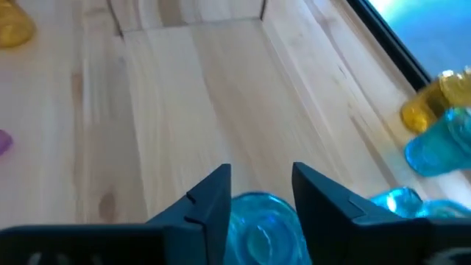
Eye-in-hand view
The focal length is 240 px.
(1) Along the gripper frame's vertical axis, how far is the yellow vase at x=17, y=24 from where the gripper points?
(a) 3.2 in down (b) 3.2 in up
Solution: b
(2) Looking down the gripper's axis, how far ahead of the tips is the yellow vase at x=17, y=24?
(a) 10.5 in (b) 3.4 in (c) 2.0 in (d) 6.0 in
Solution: a
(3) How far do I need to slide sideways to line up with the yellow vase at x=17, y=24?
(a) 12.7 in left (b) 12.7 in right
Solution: a
